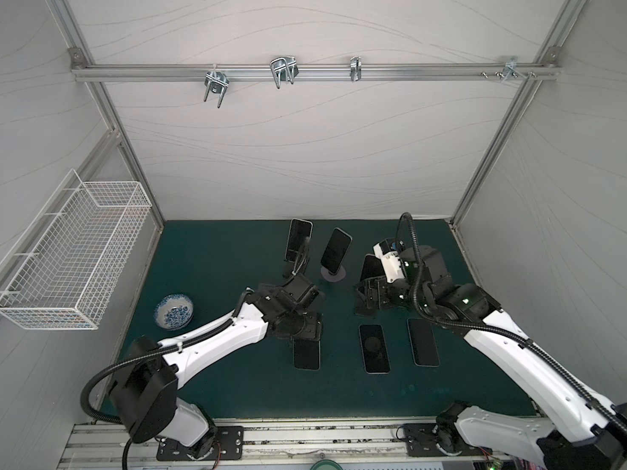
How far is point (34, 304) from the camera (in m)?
0.627
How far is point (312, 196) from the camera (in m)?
1.163
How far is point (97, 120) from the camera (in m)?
0.895
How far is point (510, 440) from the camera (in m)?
0.533
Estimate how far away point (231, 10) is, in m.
0.739
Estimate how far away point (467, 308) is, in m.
0.500
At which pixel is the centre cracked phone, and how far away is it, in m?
(375, 356), 0.886 m
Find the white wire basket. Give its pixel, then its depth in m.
(63, 272), 0.694 m
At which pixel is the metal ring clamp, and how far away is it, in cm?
(356, 73), 80.0 cm
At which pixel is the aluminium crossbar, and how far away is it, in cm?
(492, 72), 81.7 cm
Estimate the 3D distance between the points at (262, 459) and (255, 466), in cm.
2.1
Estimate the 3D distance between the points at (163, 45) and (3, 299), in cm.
68.2
